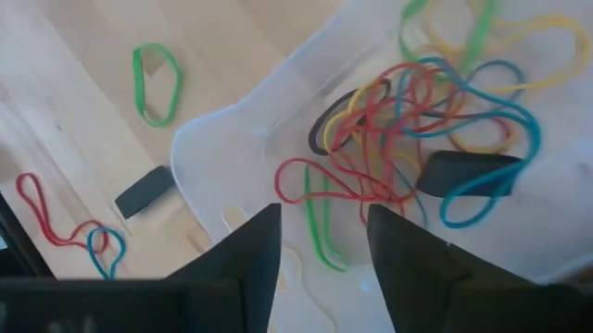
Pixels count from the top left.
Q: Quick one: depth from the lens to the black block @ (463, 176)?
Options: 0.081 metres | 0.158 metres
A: 0.158 metres
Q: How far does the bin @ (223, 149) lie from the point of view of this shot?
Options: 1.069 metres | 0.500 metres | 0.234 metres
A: 0.234 metres
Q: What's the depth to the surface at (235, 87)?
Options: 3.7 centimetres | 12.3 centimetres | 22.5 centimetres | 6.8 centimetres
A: 22.5 centimetres
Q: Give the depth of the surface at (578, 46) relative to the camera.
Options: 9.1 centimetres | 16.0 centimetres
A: 16.0 centimetres
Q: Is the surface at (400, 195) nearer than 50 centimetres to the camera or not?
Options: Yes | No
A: Yes
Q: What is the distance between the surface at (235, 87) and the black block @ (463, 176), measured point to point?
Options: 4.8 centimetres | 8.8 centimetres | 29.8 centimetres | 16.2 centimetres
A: 16.2 centimetres
